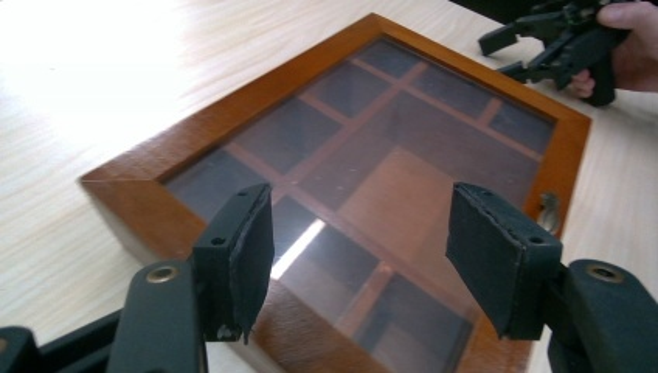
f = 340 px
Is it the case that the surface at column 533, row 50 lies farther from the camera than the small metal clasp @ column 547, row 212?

yes

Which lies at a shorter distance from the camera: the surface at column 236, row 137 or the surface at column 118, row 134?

surface at column 236, row 137

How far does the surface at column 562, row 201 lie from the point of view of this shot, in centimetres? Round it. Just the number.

19

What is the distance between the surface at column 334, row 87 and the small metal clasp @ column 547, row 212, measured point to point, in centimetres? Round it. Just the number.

15

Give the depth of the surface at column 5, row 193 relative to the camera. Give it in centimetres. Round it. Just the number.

21

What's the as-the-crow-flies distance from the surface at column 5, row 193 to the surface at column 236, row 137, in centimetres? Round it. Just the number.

15

